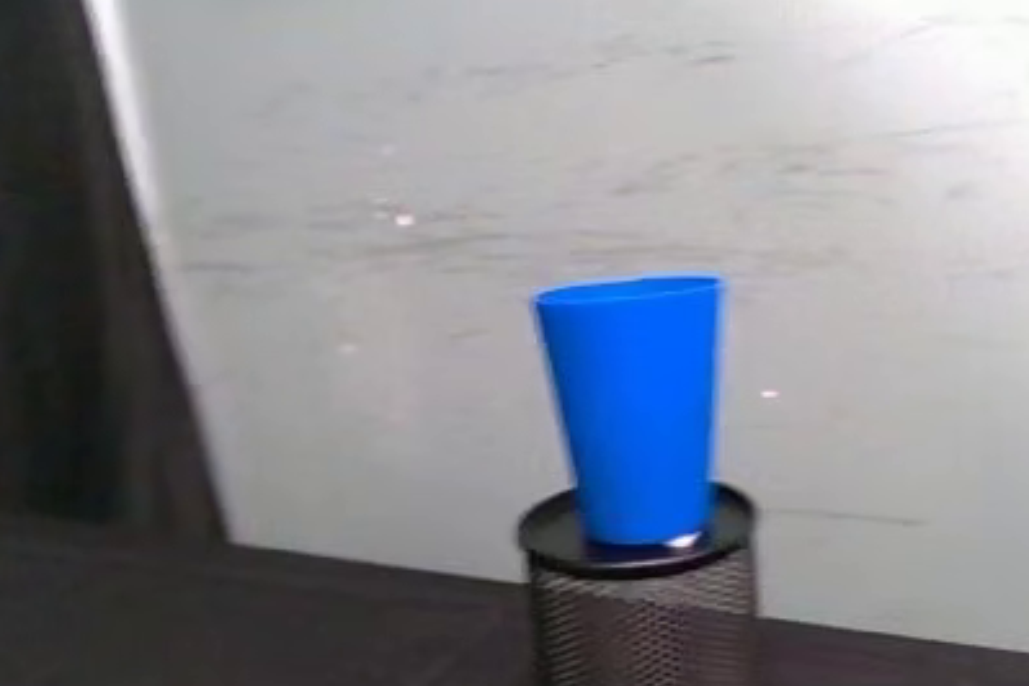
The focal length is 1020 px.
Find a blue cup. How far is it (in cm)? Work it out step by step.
Pixel: (633, 346)
Edges: (564, 419), (715, 404)
Apparent span = √((715 - 564)² + (419 - 404)²) = 152 px
True span ≈ 4.9 cm
Distance = focal length × true span / apparent span = 1020 × 4.9 / 152 = 32.9 cm
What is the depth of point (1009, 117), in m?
0.614
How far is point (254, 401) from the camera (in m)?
1.023
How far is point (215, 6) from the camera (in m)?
0.906
